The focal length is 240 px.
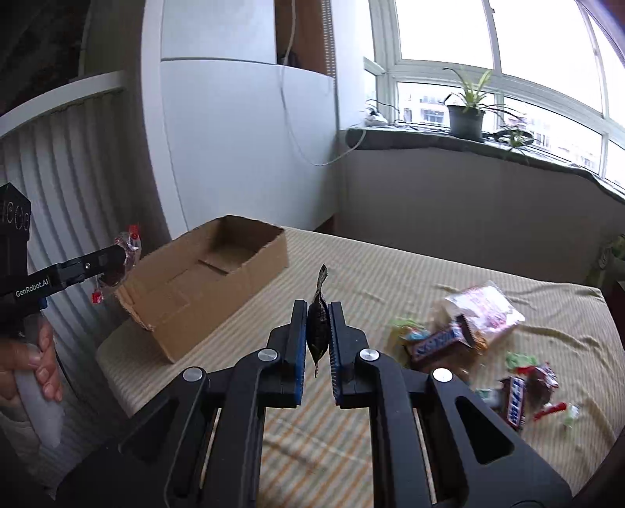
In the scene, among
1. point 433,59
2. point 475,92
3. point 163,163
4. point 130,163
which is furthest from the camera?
point 433,59

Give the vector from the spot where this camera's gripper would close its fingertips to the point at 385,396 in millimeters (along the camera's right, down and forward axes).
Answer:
(20, 6, -72)

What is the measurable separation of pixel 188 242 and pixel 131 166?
0.207 meters

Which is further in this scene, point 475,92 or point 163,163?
point 475,92

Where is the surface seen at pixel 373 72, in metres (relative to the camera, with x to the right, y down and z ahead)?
(0.346, -1.002, 1.093)

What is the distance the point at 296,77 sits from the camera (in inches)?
21.25

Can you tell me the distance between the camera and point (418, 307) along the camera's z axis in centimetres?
29.4

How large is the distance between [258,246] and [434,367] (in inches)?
13.49

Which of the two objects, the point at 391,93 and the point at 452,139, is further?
the point at 391,93

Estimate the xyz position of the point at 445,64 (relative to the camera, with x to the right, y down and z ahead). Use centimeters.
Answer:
(78.3, -108.3, 96.0)

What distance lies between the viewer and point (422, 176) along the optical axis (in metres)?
0.701

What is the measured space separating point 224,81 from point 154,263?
0.365 m

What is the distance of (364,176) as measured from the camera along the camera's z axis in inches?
32.07

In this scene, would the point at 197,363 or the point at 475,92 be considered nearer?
the point at 197,363

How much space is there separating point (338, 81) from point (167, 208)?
28.09 inches

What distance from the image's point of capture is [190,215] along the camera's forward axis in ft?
1.308

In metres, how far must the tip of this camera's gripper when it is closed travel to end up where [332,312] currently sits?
0.027

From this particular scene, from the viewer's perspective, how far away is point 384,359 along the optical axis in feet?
0.242

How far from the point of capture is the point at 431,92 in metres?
1.117

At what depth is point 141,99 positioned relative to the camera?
24.4cm

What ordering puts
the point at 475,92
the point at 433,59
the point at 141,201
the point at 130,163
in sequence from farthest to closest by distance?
the point at 433,59 → the point at 475,92 → the point at 141,201 → the point at 130,163

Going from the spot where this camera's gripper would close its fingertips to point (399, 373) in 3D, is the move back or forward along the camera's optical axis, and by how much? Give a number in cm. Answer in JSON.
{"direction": "back", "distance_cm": 6.3}

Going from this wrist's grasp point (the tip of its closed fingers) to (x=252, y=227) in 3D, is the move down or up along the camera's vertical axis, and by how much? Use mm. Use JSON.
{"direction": "up", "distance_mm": 70}

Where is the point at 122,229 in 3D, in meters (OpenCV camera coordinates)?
(-0.395, -0.035, 0.381)

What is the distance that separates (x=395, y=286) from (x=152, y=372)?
1.140ft

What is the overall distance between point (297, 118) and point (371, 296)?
516 millimetres

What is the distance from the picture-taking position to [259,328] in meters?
0.280
